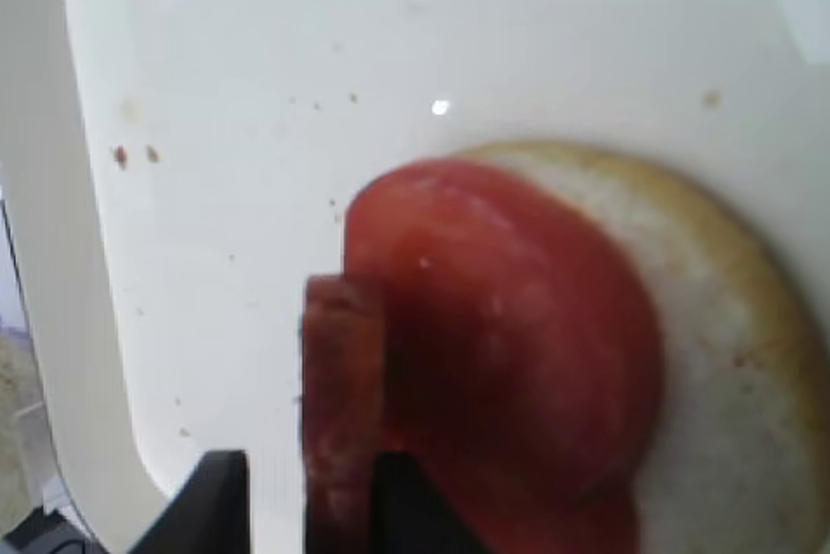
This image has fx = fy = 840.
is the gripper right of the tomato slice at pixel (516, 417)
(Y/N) N.
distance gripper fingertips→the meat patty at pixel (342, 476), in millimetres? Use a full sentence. Measured from the fingertips, the meat patty at pixel (342, 476) is 22 millimetres away.
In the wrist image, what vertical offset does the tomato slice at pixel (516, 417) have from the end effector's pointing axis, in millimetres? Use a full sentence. In the wrist camera image, the vertical offset of the tomato slice at pixel (516, 417) from the gripper's pointing line is 2 millimetres up.
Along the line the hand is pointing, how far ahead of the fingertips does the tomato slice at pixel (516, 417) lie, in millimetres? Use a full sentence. Ignoring sideways offset, the tomato slice at pixel (516, 417) is ahead of the fingertips along the gripper's pointing direction by 8 millimetres.
